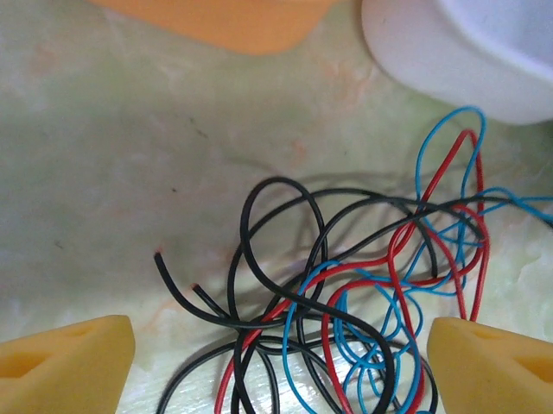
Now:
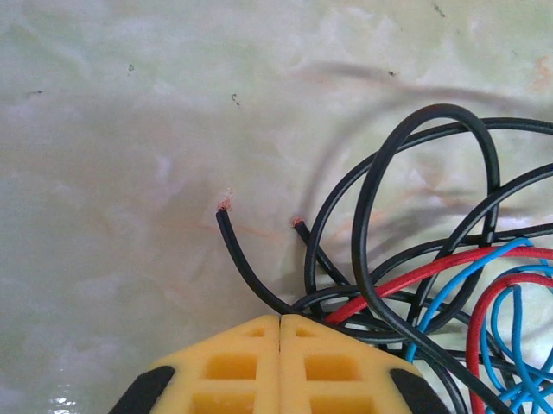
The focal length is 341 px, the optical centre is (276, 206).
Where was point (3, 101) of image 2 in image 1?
out of view
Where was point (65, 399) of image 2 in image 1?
out of view
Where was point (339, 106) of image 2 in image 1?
[138, 225]
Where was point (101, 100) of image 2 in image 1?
out of view
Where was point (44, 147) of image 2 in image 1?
out of view
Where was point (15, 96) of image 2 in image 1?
out of view
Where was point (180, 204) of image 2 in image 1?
[32, 328]
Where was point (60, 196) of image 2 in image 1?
out of view
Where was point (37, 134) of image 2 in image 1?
out of view
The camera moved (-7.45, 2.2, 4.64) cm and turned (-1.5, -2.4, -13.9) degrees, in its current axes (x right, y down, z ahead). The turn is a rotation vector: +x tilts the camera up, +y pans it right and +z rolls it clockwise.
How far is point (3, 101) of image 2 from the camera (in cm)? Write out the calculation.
In image 1: out of view, so can't triangulate
Estimated depth ≈ 8.4 cm
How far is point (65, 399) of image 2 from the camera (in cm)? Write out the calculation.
In image 1: out of view, so can't triangulate
Estimated depth ≈ 8.8 cm
